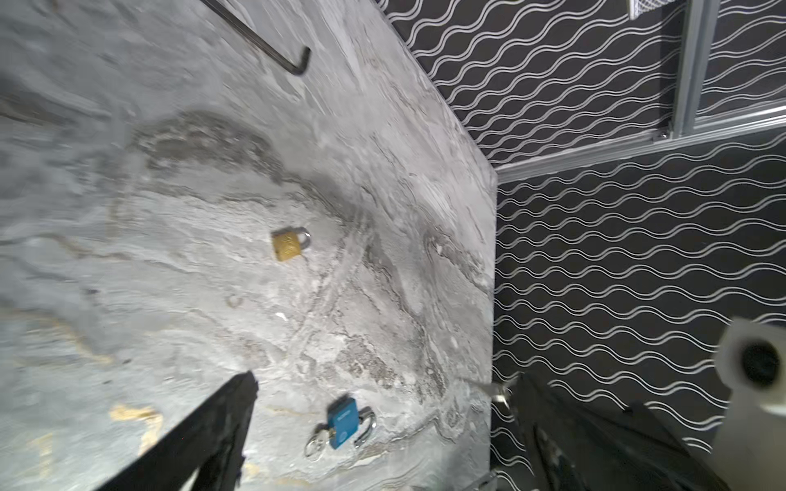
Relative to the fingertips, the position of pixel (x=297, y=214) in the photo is higher.
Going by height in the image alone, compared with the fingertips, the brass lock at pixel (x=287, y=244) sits higher.
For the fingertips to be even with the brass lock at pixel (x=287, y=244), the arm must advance 18.7 centimeters.
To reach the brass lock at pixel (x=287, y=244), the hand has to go left.
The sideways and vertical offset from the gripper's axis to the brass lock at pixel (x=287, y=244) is 9.8 centimeters left and 5.1 centimeters down.
